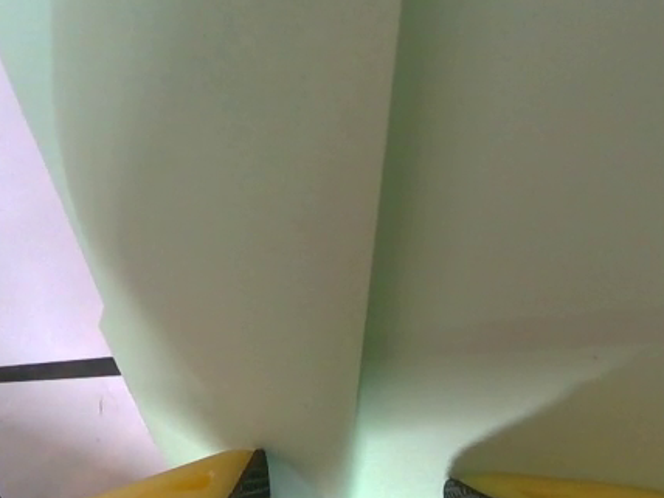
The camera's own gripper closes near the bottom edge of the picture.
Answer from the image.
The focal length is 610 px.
how to center the jaws on the pale mint-green paper @ x=607, y=62? left or right, up or down, how much

Go 1.9 cm right and 6.3 cm up.

In this picture, how far from the camera is the pale mint-green paper @ x=607, y=62?

The pale mint-green paper @ x=607, y=62 sits about 5.3 cm away.

